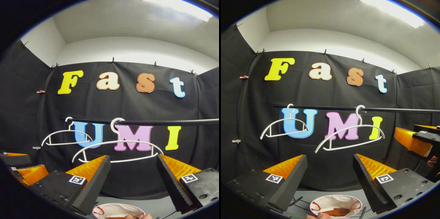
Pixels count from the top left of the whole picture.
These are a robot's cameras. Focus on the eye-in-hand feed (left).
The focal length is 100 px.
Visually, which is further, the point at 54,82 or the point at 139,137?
the point at 54,82

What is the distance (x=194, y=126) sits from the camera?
28.20 inches

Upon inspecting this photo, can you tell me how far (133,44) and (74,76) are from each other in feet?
3.935

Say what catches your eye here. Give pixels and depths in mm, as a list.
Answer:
- rail (180, 122): 192 mm

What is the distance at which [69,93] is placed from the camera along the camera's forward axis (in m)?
0.902

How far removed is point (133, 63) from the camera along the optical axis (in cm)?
94.1

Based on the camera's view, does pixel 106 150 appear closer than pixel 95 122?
No

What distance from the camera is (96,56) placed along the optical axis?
126.4 centimetres

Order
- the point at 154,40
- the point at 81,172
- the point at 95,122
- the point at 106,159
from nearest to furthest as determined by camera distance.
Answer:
the point at 81,172
the point at 106,159
the point at 95,122
the point at 154,40

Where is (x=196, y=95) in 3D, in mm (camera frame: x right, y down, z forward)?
(1007, -207, 794)

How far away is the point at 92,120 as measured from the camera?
0.401 meters

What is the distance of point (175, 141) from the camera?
0.712 meters

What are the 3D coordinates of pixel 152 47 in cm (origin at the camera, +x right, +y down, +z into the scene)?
(65.2, -125.1, 124.6)

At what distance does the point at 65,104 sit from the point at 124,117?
0.582 metres

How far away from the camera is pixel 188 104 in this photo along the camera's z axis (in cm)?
78.5

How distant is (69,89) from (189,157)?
1.496m

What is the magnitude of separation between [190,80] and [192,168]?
4.230 feet

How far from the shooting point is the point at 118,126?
0.791 metres
